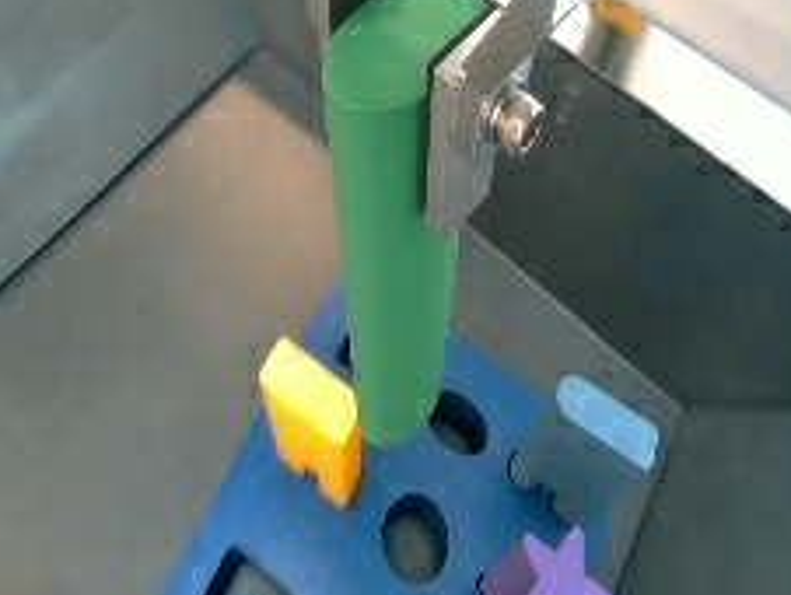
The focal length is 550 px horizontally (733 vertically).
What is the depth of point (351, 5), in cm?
14.0
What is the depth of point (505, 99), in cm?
11.3
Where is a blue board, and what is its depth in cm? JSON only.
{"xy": [334, 568], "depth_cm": 34.2}
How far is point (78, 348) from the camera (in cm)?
44.4
